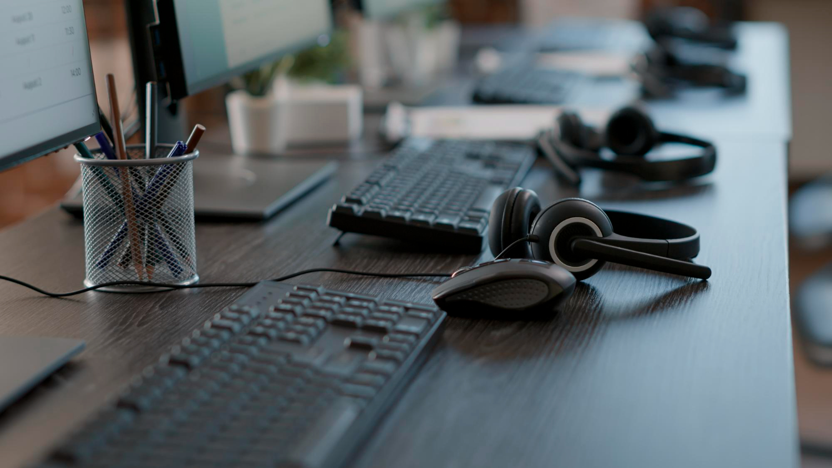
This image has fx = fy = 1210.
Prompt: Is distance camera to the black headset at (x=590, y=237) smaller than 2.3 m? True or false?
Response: True.

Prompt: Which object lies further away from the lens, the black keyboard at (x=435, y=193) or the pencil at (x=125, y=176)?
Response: The black keyboard.

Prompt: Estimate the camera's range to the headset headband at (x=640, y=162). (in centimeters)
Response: 121.7 cm.

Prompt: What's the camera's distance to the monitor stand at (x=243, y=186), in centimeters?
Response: 120.8 cm.

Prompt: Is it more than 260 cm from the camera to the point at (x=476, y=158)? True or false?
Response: False.

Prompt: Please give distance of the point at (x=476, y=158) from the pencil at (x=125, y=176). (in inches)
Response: 16.4 in.

